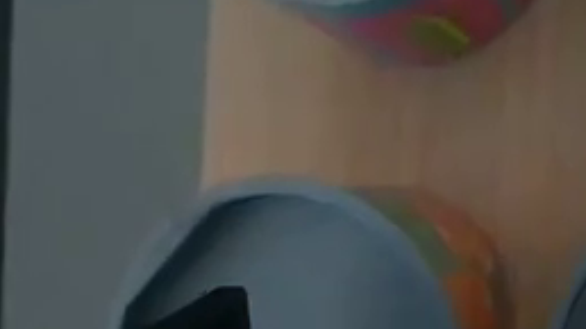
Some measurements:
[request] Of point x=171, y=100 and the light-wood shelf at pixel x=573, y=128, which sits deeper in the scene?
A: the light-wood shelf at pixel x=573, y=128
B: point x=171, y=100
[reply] B
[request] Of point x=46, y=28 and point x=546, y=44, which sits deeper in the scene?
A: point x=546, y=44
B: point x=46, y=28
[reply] B
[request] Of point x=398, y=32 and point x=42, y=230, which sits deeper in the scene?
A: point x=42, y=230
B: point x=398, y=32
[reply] A
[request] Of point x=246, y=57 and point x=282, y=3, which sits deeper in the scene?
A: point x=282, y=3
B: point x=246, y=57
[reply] B
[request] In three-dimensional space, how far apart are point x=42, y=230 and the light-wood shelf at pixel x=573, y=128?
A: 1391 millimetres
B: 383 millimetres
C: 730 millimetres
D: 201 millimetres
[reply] A
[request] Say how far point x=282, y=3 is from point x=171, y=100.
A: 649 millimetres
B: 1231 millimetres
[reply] B
